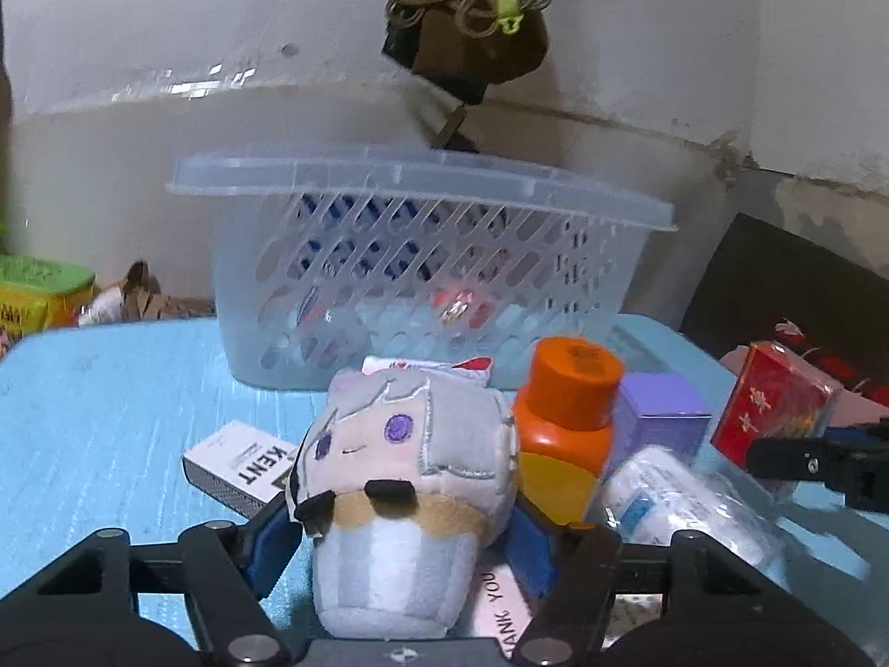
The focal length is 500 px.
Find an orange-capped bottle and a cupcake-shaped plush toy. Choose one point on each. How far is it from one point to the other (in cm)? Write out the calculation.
Orange-capped bottle: at (563, 410), depth ≈ 15.4 cm
Cupcake-shaped plush toy: at (400, 482), depth ≈ 11.3 cm
Offset in the image plane ≈ 5.5 cm
Depth offset = 15.4 - 11.3 = 4.1 cm
Distance = √(offset in the image plane² + depth offset²) = √(5.5² + 4.1²) = 6.9 cm
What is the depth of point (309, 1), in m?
0.723
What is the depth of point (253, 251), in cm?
22.5
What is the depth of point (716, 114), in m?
0.931
